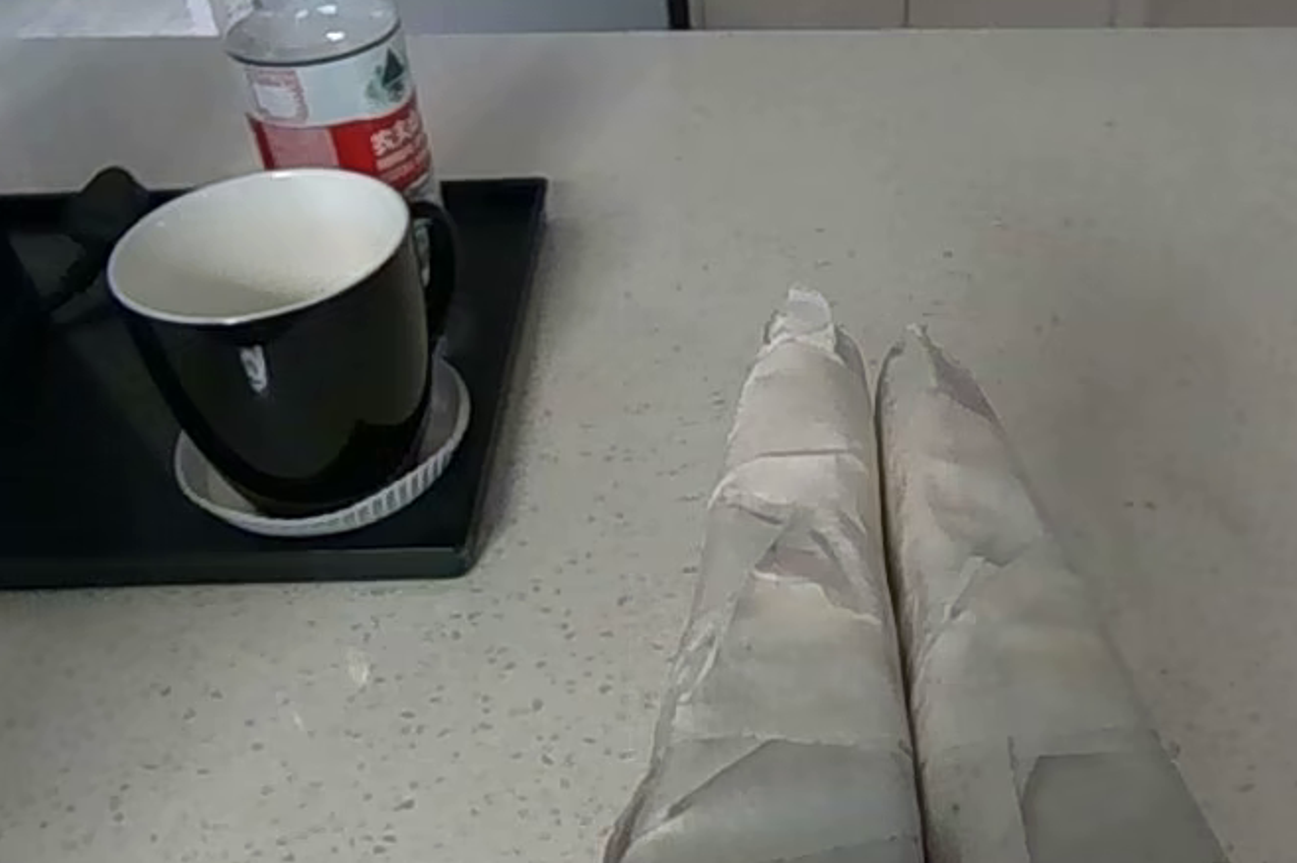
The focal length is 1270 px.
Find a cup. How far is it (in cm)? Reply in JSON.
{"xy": [330, 322], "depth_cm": 38.1}
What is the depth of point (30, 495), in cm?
43.8
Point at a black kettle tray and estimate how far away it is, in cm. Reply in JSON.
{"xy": [14, 499], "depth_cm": 43.8}
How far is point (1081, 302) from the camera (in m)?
0.520
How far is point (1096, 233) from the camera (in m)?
0.556
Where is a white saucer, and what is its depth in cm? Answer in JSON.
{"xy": [207, 489], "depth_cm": 43.4}
